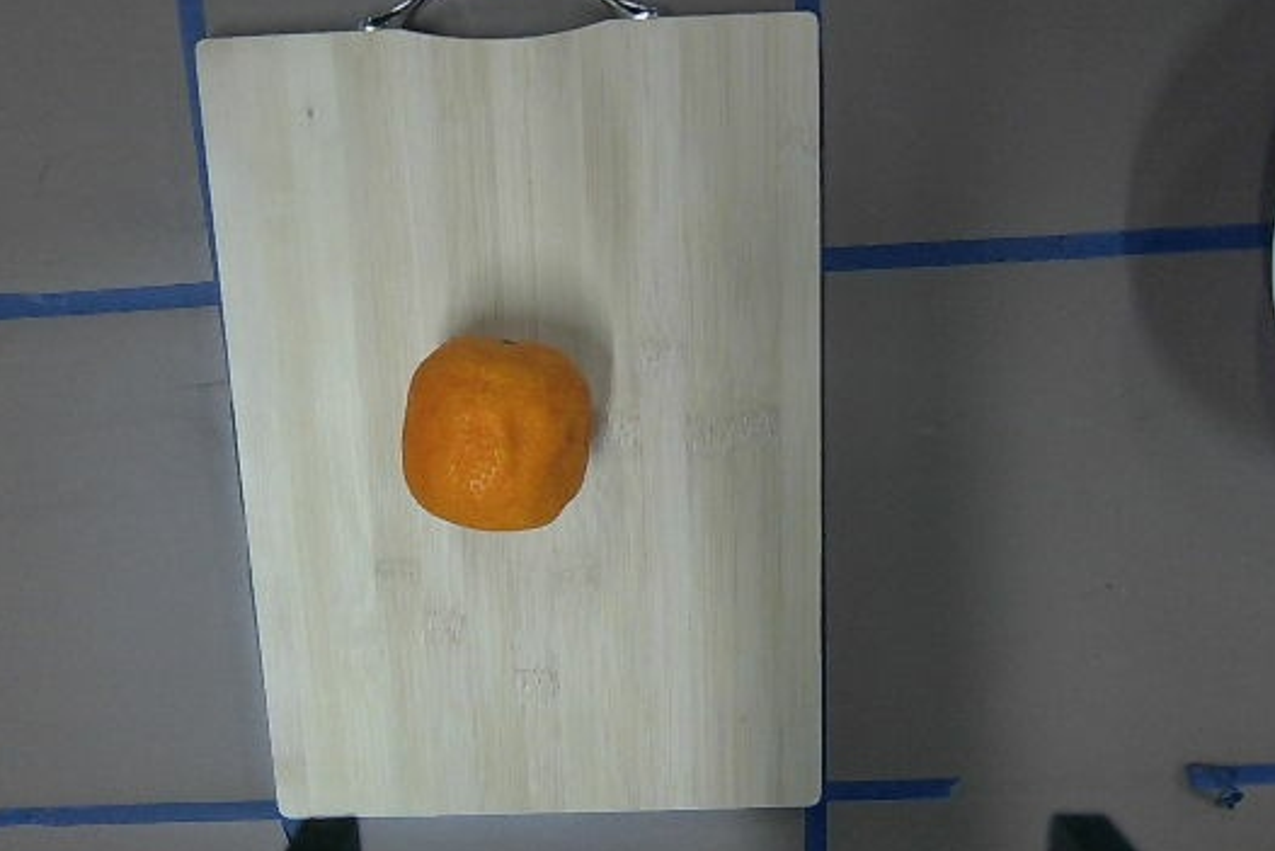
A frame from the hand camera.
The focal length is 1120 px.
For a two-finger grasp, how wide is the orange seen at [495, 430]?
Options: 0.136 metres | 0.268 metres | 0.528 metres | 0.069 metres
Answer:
0.069 metres
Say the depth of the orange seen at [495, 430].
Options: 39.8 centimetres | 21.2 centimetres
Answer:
39.8 centimetres
